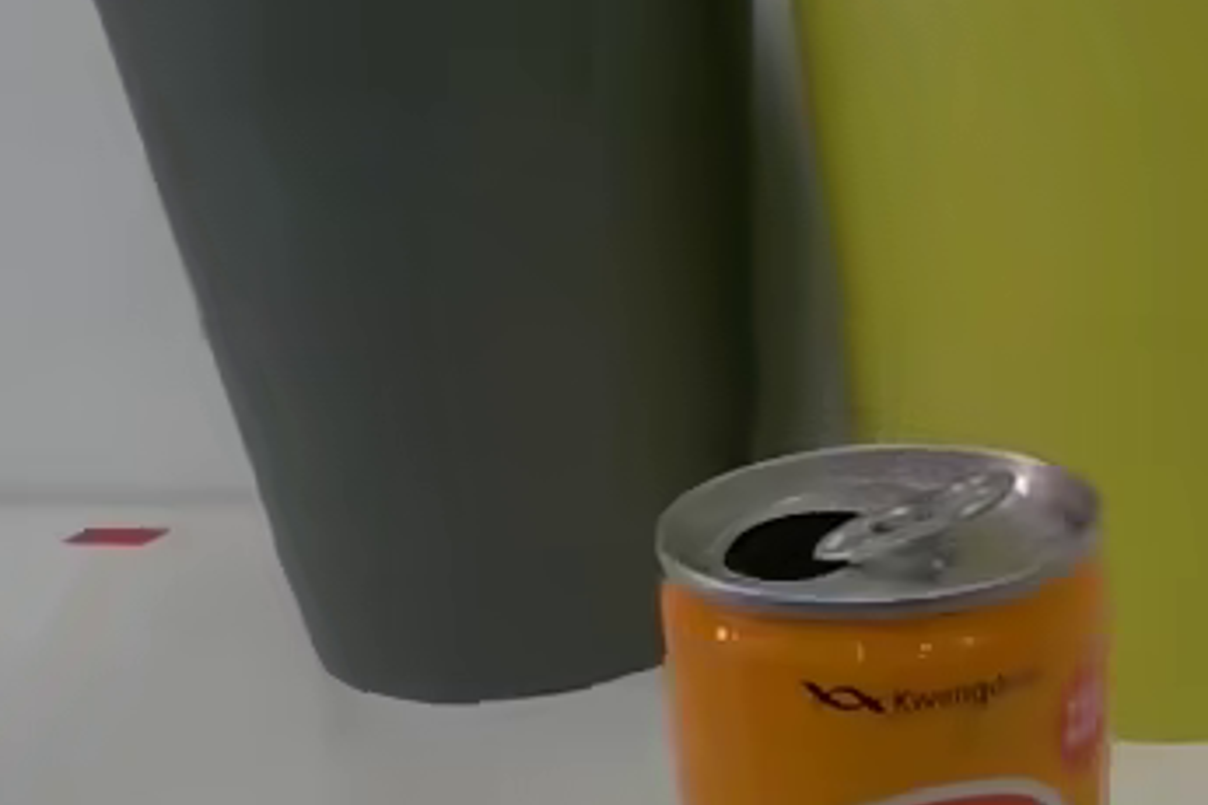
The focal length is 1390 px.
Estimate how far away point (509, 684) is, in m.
0.422
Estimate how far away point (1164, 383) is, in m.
0.322
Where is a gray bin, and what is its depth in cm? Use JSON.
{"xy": [463, 250], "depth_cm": 36.4}
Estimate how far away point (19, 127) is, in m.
0.587
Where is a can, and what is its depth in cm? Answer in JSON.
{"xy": [891, 733], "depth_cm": 14.2}
